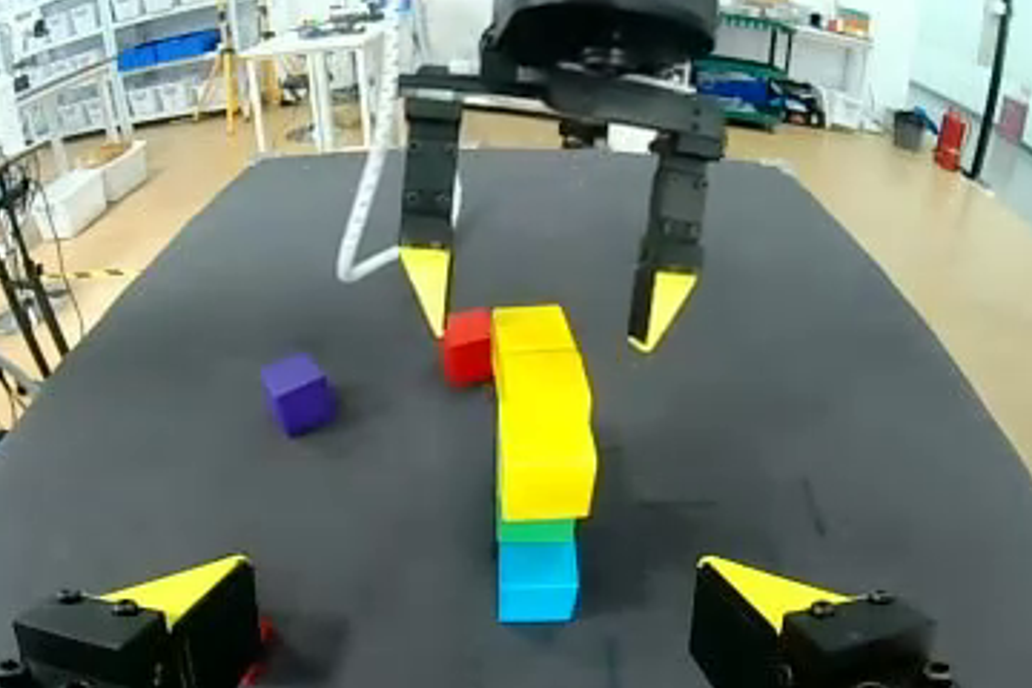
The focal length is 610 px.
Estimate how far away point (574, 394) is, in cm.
21.7
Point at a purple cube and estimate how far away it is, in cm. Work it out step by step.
Pixel: (296, 388)
Opposite edges: (285, 360), (315, 429)
Span in the image = sqrt((315 - 285)^2 + (429 - 360)^2) = 75 px
Real span ≈ 4.1 cm
Distance from the camera = focal length * real span / span in the image = 610 * 4.1 / 75 = 33.3 cm
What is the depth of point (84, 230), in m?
2.447
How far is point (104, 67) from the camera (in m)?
2.712
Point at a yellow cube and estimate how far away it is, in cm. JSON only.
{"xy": [546, 460], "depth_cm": 19.2}
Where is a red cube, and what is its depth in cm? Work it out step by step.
Pixel: (468, 331)
Opposite edges: (467, 311), (467, 385)
Span in the image = 385 - 311 = 74 px
Real span ≈ 4.4 cm
Distance from the camera = focal length * real span / span in the image = 610 * 4.4 / 74 = 36.3 cm
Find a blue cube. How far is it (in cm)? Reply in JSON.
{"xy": [540, 574], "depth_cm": 22.3}
